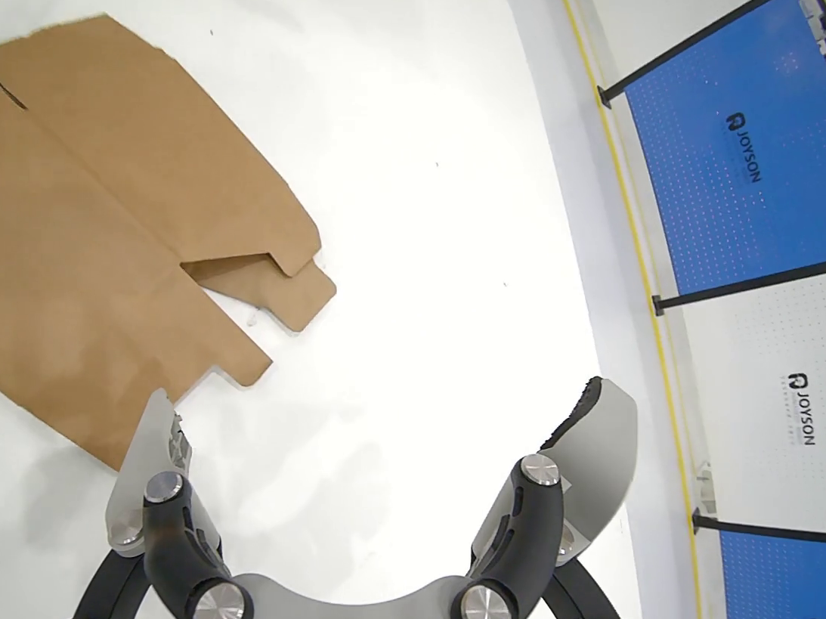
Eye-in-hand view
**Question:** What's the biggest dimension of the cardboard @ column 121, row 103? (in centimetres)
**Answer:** 19.8 cm

